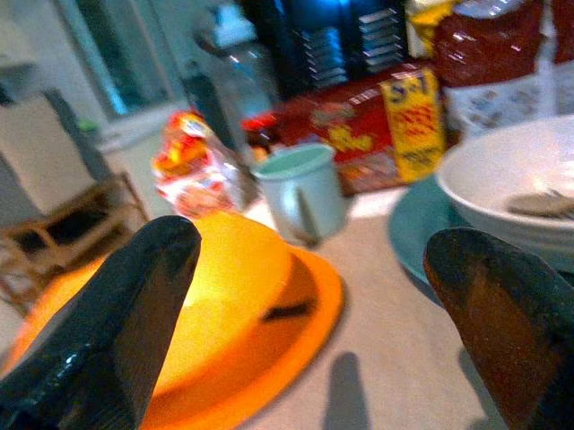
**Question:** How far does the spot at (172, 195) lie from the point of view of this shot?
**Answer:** 45.8 centimeters

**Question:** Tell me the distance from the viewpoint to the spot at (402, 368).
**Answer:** 19.4 centimeters

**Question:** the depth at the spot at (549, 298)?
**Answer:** 6.2 centimeters

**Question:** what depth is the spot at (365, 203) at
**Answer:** 38.4 centimeters

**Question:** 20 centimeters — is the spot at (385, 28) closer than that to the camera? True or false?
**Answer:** False

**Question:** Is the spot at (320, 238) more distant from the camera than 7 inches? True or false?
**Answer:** True

